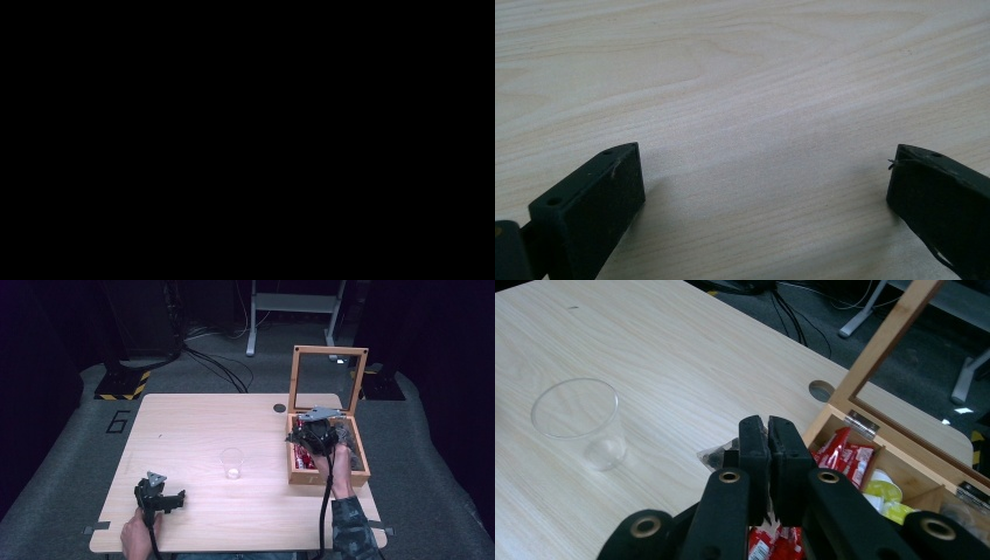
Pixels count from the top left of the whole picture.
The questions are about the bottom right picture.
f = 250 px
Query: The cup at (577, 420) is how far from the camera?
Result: 27.3 centimetres
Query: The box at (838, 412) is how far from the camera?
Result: 30.5 centimetres
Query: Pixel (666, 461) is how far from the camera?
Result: 31.3 centimetres
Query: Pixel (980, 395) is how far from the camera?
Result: 151.0 centimetres
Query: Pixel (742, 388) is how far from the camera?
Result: 39.8 centimetres
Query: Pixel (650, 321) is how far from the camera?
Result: 45.4 centimetres
